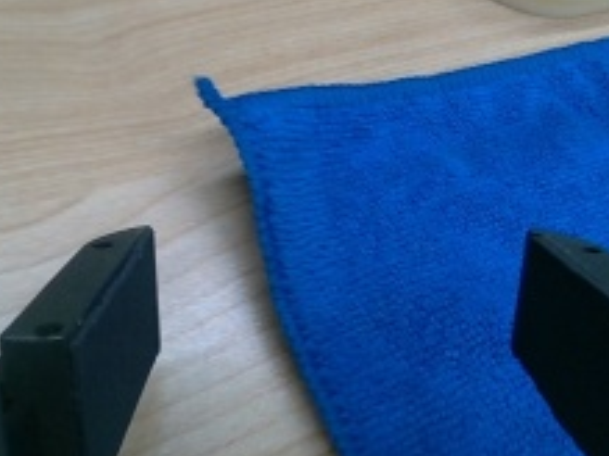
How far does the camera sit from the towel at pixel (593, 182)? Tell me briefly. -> The distance between the lens and the towel at pixel (593, 182) is 16.6 cm.
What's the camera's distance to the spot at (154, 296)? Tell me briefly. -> The estimated depth of the spot at (154, 296) from the camera is 9.5 cm.
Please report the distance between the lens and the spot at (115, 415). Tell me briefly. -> The range from the camera to the spot at (115, 415) is 7.6 cm.
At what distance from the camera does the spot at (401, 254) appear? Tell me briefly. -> The distance from the camera to the spot at (401, 254) is 13.9 cm.
